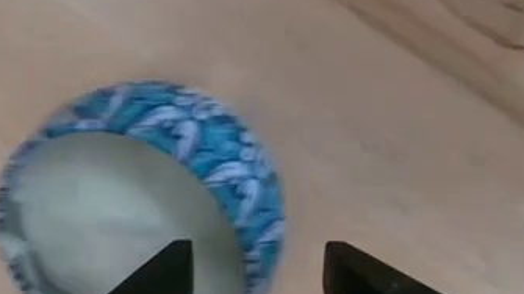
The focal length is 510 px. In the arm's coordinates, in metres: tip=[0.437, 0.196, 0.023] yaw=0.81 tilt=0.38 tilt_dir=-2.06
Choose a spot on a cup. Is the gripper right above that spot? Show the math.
Cup: at (139, 216)
Where the gripper would land: (267, 259)
Error right in the image ~ -0.024 m
Error up in the image ~ 0.012 m
Image right, in the arm's axes = (cos(yaw), sin(yaw)) = (cos(0.81), sin(0.81)) = (0.689, 0.724)
Image up, in the arm's axes = (-sin(yaw), cos(yaw)) = (-0.724, 0.689)
Move = error right * image right + error up * image up = -0.024 * (0.689, 0.724) + 0.012 * (-0.724, 0.689) = (-0.025, -0.009) m
Goal = tip + move = (0.437, 0.196) + (-0.025, -0.009) = (0.412, 0.187) m
Distance to move = sqrt((-0.025)**2 + (-0.009)**2) = 0.027 m
Lined up (within 0.02 m)? 0.027 >= 0.02, so no
